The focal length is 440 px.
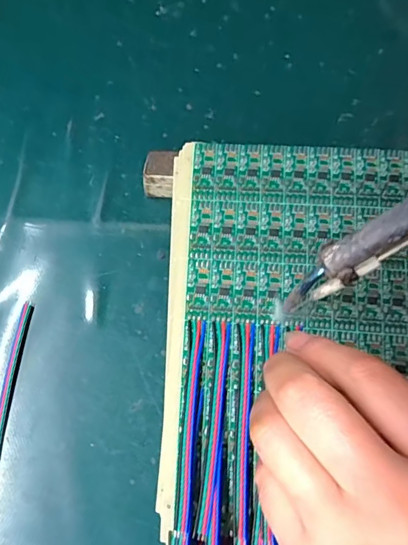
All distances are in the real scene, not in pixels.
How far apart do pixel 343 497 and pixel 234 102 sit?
25.4cm

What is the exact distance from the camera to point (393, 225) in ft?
0.602

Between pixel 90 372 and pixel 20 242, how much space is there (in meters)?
0.095

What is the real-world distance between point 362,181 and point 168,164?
104mm

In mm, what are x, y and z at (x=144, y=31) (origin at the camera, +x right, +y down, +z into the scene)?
(-46, -172, 325)

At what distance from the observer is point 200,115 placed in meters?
0.308

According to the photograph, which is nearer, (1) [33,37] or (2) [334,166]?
(2) [334,166]

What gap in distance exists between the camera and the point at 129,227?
27.8 centimetres

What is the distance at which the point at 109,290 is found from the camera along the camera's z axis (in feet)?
0.869

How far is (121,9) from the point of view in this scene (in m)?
0.330

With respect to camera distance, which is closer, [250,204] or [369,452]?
[369,452]

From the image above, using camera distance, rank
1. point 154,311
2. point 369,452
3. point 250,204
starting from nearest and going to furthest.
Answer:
point 369,452, point 250,204, point 154,311

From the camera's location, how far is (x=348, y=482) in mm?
144

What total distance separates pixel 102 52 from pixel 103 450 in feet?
0.890

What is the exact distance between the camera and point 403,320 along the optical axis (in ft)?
0.759

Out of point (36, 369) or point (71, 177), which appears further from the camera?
point (71, 177)

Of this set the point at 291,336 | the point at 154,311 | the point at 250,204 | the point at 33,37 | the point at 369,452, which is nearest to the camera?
the point at 369,452

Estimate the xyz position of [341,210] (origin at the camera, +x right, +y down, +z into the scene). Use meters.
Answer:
(0.067, -0.031, 0.243)

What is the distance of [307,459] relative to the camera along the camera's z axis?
0.152 m

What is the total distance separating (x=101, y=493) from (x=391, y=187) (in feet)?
0.740

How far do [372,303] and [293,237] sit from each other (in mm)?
50

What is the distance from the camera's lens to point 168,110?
1.008 ft

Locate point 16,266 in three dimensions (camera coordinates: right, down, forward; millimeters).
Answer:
(-120, -3, 262)
